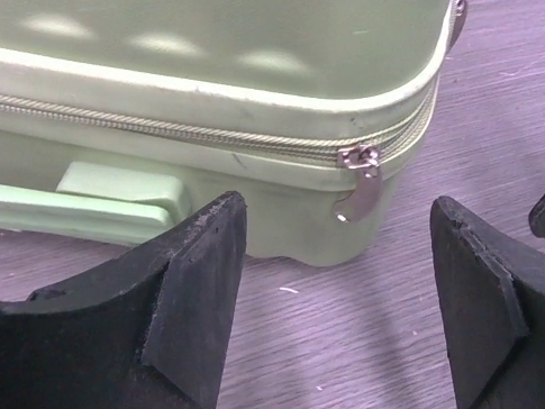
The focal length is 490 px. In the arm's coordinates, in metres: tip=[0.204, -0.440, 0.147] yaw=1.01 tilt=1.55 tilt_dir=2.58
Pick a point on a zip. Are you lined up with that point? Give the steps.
Zip: at (361, 153)
Spot straight below the gripper: (305, 339)
Error right in the image ≈ 0.006 m
Error up in the image ≈ 0.018 m
Image right, in the arm's axes = (cos(yaw), sin(yaw)) = (cos(1.01), sin(1.01)) = (0.532, 0.847)
Image up, in the arm's axes = (-sin(yaw), cos(yaw)) = (-0.847, 0.532)
Move = error right × image right + error up × image up = 0.006 × (0.532, 0.847) + 0.018 × (-0.847, 0.532) = (-0.012, 0.015) m
New position = tip + move = (0.204, -0.440) + (-0.012, 0.015) = (0.192, -0.425) m
Distance to move = √((-0.012)² + 0.015²) = 0.019 m
Lined up (within 0.02 m)? 0.019 < 0.02, so yes
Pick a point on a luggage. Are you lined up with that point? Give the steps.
Luggage: at (159, 41)
Spot straight below the gripper: (305, 339)
Error right in the image ≈ -0.055 m
Error up in the image ≈ 0.027 m
Image right, in the arm's axes = (cos(yaw), sin(yaw)) = (cos(1.01), sin(1.01)) = (0.532, 0.847)
Image up, in the arm's axes = (-sin(yaw), cos(yaw)) = (-0.847, 0.532)
Move = error right × image right + error up × image up = -0.055 × (0.532, 0.847) + 0.027 × (-0.847, 0.532) = (-0.052, -0.032) m
New position = tip + move = (0.204, -0.440) + (-0.052, -0.032) = (0.152, -0.472) m
Distance to move = √((-0.052)² + (-0.032)²) = 0.061 m
Lined up (within 0.02 m)? 0.061 ≥ 0.02, so no
